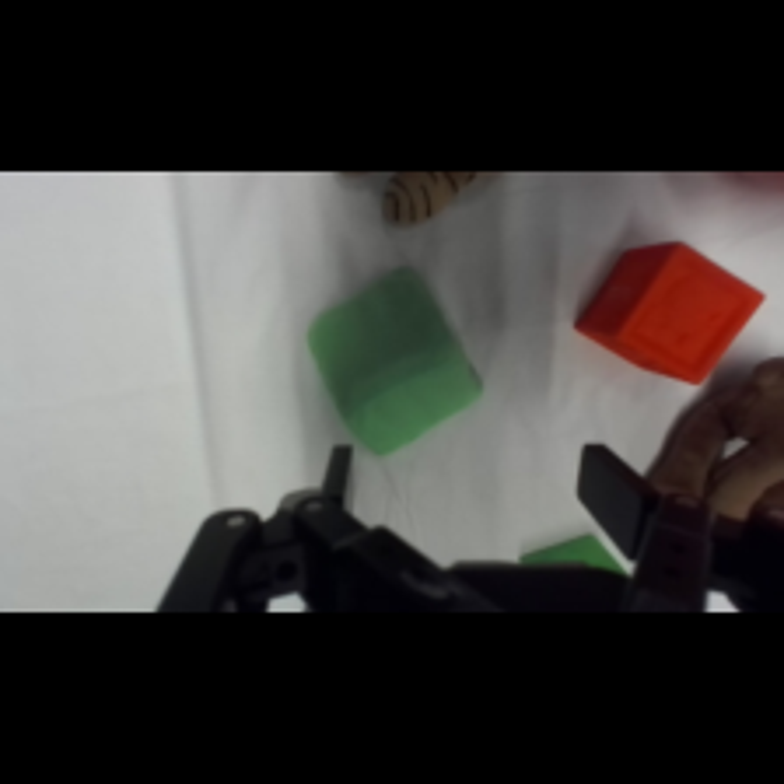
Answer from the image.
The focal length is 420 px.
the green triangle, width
7.4 centimeters

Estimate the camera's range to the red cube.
22.2 centimeters

